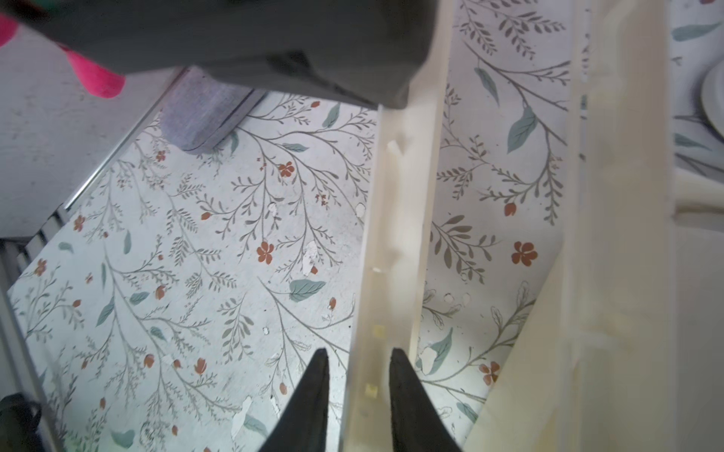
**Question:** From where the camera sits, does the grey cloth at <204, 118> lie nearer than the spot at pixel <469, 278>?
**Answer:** No.

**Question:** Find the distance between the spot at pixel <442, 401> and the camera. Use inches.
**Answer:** 6.8 in.

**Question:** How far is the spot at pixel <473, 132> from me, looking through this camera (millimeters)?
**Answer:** 209 mm.

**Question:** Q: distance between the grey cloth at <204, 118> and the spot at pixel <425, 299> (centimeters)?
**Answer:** 25.0 cm.

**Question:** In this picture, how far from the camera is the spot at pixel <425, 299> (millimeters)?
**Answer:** 189 mm.

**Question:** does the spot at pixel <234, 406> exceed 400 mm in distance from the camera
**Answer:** No.

